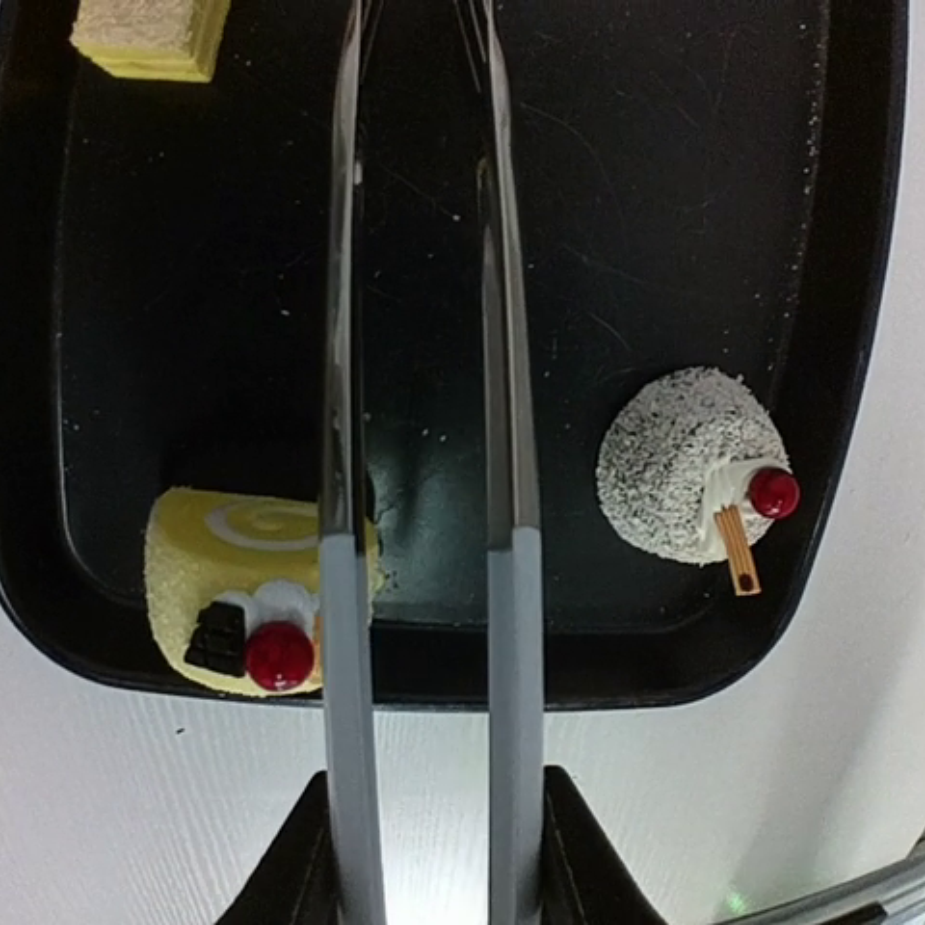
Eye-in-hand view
Is the statement 'the yellow roll cake @ (237, 581) is to the right of the gripper, as the camera sees it' true or false?

false

On a centred gripper, which side is a bumper pad against the black tray @ (671, 174) least needed, left or right?

left

Poking the black tray @ (671, 174) so it moves away from the image's vertical centre line: right or left side?

left

Suppose this picture is shown in an ordinary, unmirrored preview. Does the yellow roll cake @ (237, 581) appear on the left or right side of the white domed cake @ (685, 465)?

left

